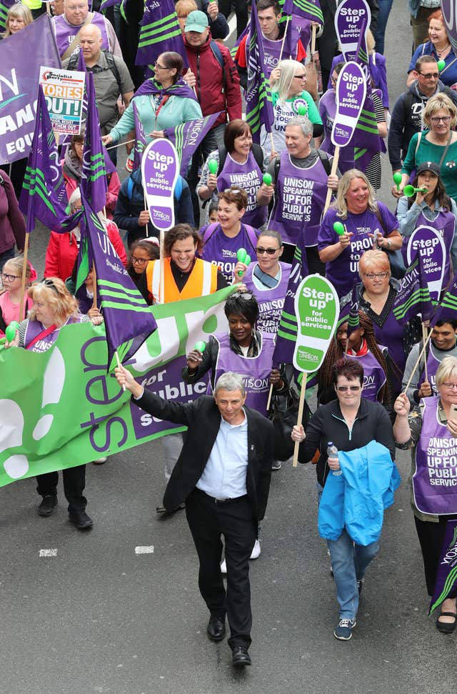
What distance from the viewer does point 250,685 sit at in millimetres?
12259

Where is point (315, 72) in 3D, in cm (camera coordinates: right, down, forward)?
(98, -310, 2371)

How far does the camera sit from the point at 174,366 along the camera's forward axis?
1489 cm

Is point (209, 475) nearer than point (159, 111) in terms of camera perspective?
Yes

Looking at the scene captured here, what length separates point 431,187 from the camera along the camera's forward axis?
17.2m

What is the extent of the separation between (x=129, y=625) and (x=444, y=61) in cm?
1057

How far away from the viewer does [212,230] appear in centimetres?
1653

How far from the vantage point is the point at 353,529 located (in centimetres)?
1264

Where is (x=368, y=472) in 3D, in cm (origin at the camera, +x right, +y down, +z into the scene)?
(85, 75, 1265)

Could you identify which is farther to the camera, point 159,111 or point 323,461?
point 159,111

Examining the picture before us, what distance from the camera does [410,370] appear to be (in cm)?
1436

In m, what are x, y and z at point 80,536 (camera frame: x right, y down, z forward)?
(-1.05, 1.34, 14.85)

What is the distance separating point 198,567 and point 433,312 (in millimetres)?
2336

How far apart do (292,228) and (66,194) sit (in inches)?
93.4

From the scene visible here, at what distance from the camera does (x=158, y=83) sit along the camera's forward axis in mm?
19140

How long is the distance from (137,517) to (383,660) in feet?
10.1

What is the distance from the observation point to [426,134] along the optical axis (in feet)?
61.5

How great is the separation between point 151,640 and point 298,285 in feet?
8.57

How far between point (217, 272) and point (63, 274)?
8.02 feet

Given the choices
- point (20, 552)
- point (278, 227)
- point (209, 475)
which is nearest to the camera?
point (209, 475)

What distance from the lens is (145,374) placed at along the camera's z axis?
1467cm

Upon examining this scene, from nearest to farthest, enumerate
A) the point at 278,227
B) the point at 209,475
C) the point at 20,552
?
the point at 209,475, the point at 20,552, the point at 278,227

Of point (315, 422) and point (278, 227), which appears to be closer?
point (315, 422)
